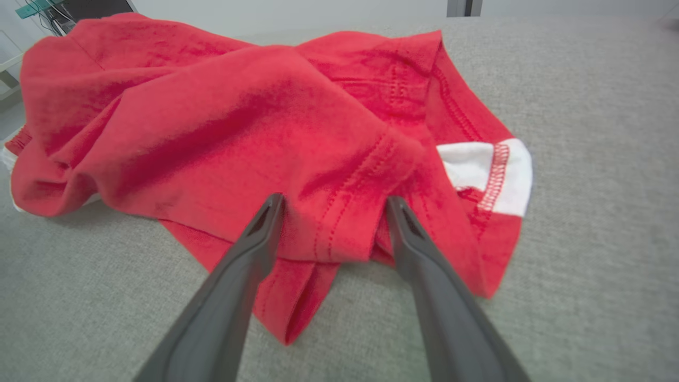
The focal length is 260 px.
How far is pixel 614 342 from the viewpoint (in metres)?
0.075

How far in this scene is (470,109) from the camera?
0.459 ft

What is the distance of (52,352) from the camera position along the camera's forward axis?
113 millimetres

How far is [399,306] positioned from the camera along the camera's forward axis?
94 mm

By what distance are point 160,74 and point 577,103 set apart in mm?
230

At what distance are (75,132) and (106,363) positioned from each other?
124mm

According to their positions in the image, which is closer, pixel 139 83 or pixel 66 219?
pixel 139 83

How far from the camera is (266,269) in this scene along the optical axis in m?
0.084

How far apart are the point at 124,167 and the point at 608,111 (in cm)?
25.8

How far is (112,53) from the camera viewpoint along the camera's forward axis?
0.503 feet

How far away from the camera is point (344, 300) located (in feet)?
0.327

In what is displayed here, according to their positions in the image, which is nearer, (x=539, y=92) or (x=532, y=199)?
(x=532, y=199)

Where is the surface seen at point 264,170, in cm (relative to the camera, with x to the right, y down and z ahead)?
(-3.4, -0.8, 12.2)

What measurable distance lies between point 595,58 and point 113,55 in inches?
12.34

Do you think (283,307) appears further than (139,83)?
No

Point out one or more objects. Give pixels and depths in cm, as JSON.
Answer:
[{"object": "folded hem", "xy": [344, 223], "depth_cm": 10.1}]

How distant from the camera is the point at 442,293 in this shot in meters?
0.066

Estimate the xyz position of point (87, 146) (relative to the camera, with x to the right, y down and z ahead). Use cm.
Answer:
(-13.7, -2.2, 13.7)
